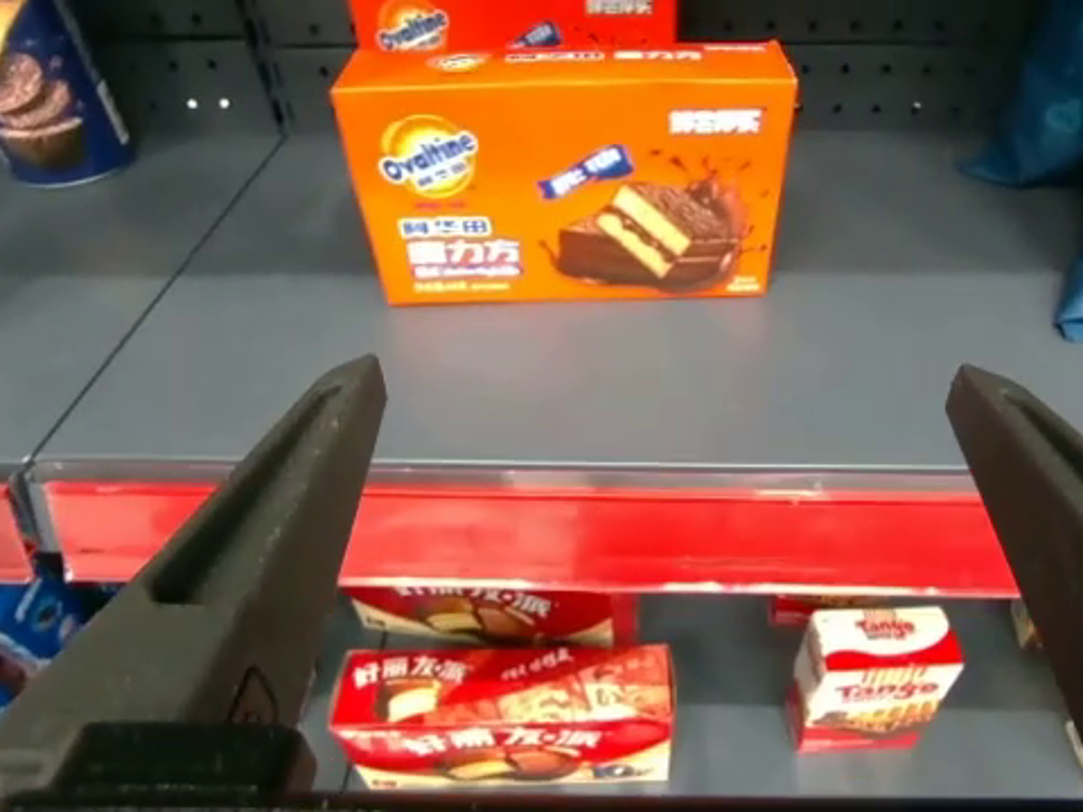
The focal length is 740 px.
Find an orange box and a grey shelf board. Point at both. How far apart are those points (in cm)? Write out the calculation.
Orange box: pixel (569, 170), depth ≈ 28.4 cm
Grey shelf board: pixel (790, 380), depth ≈ 28.8 cm
Gap across the image ≈ 11.8 cm
Depth gap = 28.8 - 28.4 = 0.4 cm
Straight-line distance = √(gap across the image² + depth gap²) = √(11.8² + 0.4²) = 11.8 cm
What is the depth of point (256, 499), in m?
0.09
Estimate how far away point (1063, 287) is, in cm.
32.8
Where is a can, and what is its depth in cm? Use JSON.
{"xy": [7, 46], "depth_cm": 36.8}
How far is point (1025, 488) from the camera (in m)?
0.10
